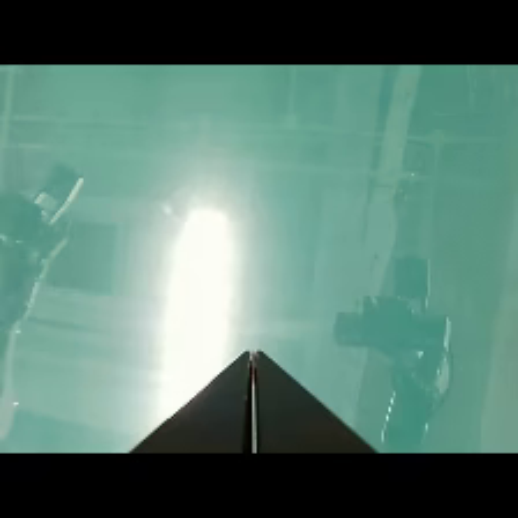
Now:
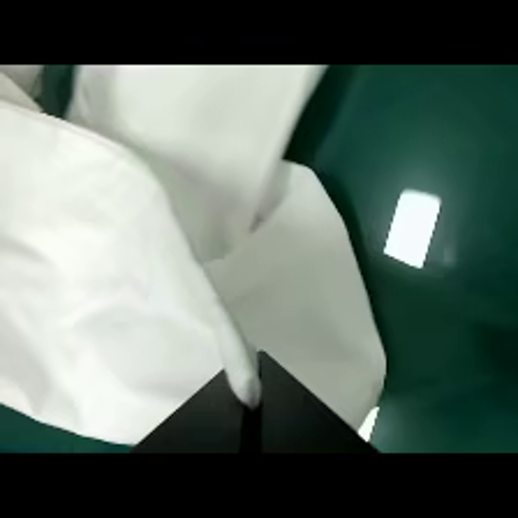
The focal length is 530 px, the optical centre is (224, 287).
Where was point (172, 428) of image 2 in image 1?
on the gripper
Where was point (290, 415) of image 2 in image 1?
on the gripper
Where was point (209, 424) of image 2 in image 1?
on the gripper
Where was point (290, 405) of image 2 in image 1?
on the gripper
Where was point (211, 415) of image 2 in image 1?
on the gripper
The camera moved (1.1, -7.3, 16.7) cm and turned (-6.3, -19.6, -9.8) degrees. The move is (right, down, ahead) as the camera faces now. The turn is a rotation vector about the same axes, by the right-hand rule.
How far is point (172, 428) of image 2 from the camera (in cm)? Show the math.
Same point in image 1: it moves with the camera, so can't triangulate
Depth by eye ≈ 11.3 cm
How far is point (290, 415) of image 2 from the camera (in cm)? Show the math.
Same point in image 1: it moves with the camera, so can't triangulate
Depth by eye ≈ 12.1 cm
